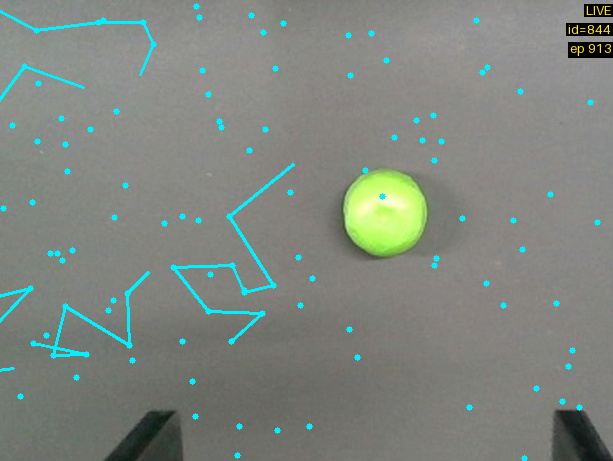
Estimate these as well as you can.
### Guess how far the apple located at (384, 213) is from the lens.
Around 53.6 cm

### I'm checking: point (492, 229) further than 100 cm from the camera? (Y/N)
N

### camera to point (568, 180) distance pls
Around 57.8 cm

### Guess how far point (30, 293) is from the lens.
Around 68.2 cm

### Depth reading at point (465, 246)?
Around 60.4 cm

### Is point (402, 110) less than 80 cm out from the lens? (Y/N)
Y

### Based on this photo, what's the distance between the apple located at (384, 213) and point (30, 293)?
Around 38.0 cm

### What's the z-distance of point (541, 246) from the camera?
Around 59.2 cm

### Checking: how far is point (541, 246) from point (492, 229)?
Around 5.1 cm

